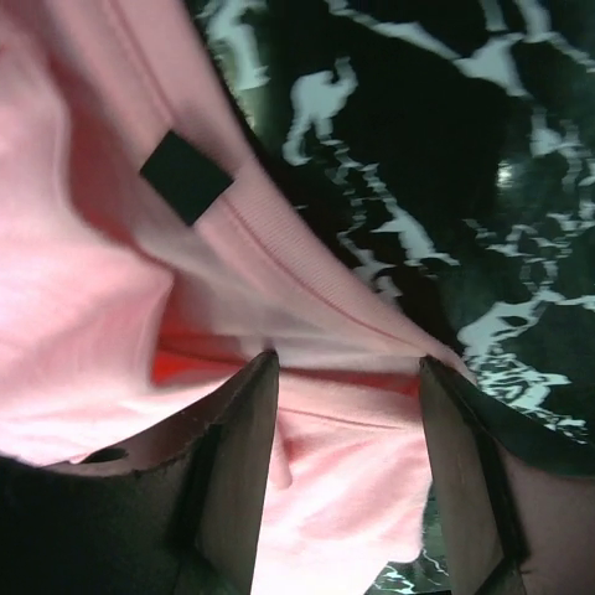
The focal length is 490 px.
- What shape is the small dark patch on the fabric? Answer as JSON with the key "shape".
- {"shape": "square"}
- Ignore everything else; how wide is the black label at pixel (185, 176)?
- 1.6cm
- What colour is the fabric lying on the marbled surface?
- Light pink
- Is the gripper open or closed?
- The gripper is open, with its two fingers apart.
